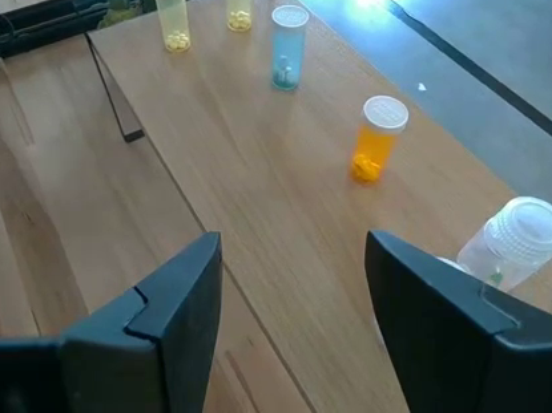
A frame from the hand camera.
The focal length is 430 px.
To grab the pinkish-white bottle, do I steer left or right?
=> right
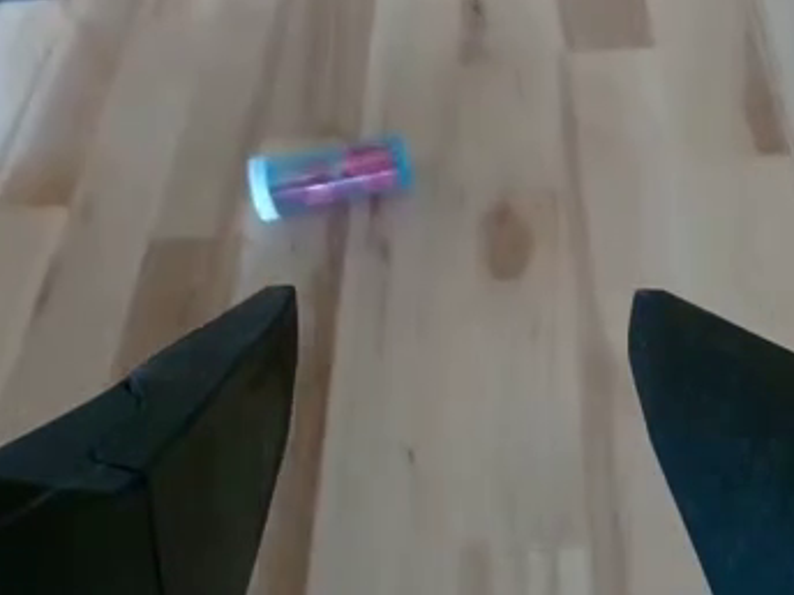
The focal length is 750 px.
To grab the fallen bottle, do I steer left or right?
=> left
